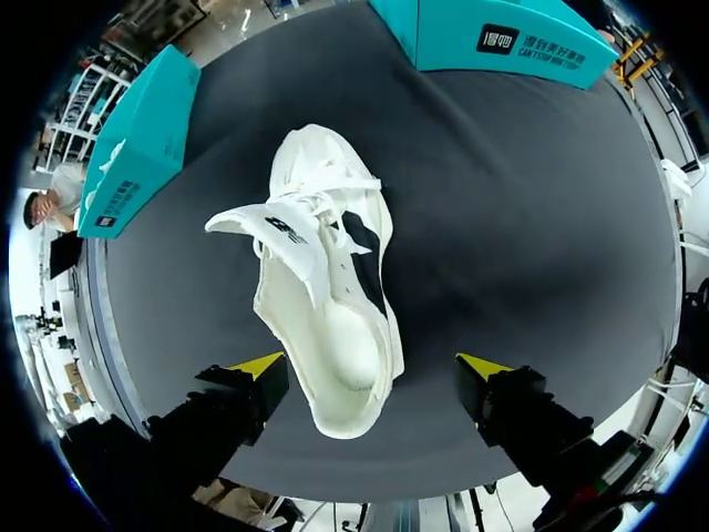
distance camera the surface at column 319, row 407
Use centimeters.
15.6
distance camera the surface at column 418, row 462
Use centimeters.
24.8
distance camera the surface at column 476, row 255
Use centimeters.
22.8
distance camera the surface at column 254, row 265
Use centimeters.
25.7
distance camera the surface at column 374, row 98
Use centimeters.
23.2
